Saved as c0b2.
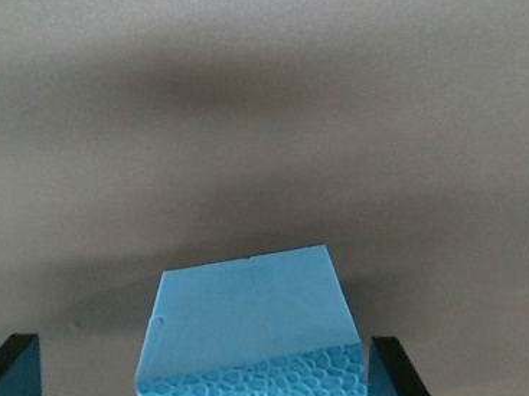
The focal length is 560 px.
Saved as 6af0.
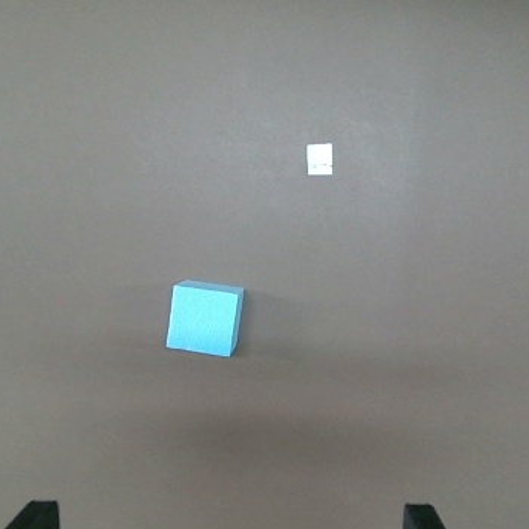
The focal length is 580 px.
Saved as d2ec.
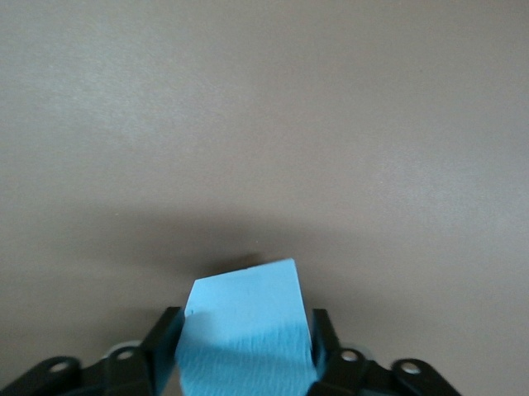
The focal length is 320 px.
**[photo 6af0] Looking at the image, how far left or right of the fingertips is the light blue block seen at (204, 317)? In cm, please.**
left by 5

